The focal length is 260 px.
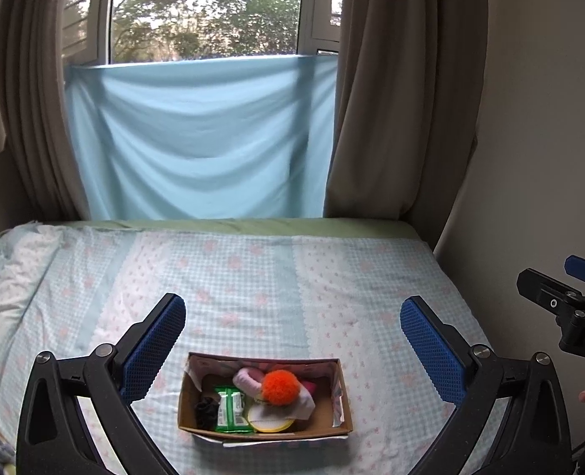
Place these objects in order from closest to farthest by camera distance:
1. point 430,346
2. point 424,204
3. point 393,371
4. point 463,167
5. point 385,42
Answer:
1. point 430,346
2. point 393,371
3. point 385,42
4. point 463,167
5. point 424,204

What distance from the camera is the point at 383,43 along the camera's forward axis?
600mm

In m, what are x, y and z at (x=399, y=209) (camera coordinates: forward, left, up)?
(0.998, -0.442, 0.114)

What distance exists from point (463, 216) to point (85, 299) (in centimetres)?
142.0

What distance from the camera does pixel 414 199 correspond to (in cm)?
97.0

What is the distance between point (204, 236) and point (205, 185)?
337 millimetres

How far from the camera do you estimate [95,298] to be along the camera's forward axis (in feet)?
2.02

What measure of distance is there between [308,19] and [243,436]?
123.5 centimetres

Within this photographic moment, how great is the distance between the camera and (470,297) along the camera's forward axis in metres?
0.84

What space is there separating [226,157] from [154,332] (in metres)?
1.04

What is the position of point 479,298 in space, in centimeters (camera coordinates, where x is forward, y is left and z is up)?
(78.8, -72.4, -25.0)

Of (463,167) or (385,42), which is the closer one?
(385,42)

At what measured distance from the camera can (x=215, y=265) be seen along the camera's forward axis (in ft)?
2.57

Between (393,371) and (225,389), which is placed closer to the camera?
(225,389)

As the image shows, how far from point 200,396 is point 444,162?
1103 millimetres

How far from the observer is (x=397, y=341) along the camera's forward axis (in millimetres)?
605

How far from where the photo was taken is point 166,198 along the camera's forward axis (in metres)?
1.12

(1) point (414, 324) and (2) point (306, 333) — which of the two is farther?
(2) point (306, 333)

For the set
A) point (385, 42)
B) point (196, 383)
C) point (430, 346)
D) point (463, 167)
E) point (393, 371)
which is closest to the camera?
point (430, 346)

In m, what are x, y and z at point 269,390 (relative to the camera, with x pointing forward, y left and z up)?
(0.412, 0.043, -0.282)

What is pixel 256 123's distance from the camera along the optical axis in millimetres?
956

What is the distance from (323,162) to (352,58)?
0.49 m

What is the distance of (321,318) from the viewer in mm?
666
